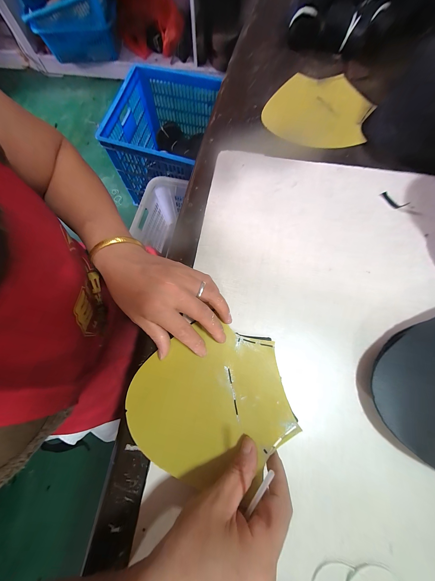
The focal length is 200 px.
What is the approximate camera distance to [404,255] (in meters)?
0.279

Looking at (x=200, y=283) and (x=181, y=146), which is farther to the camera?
(x=181, y=146)

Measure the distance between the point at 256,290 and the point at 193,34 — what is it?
6.342 ft

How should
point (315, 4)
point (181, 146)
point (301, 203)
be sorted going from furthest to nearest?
point (181, 146)
point (315, 4)
point (301, 203)

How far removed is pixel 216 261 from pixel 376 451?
282mm

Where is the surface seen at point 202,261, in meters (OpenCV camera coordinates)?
(-0.021, -0.038, 0.275)

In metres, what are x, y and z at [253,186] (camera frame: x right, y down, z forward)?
(0.055, -0.158, 0.315)

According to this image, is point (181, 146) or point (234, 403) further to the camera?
point (181, 146)

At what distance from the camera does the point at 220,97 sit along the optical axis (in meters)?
0.380

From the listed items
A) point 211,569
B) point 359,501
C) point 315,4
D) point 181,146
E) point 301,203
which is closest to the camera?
point 211,569

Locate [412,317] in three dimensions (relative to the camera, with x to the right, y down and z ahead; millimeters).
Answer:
(244, 36, 254)

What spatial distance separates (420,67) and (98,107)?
73.19 inches

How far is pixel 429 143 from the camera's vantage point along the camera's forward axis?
0.908ft

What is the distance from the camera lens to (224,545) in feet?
0.429

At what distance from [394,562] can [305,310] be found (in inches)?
9.78

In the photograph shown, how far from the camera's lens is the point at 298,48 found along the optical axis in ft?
1.345

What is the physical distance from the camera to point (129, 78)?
942mm

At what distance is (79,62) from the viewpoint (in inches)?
56.83

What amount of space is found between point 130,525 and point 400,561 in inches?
10.36

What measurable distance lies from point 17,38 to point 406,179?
2433mm

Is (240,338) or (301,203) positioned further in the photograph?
(301,203)

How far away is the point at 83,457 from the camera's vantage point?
2.828 feet

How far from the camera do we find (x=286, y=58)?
40.8 cm
